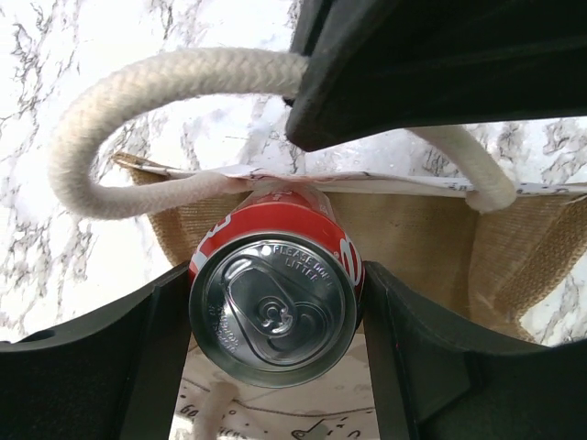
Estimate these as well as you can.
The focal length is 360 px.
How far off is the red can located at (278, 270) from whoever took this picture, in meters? Depth: 0.112 m.
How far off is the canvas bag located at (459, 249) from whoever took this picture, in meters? Depth: 0.286 m.
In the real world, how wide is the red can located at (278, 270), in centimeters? 6.0 cm
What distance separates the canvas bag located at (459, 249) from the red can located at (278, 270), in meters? Straight line: 0.220 m.
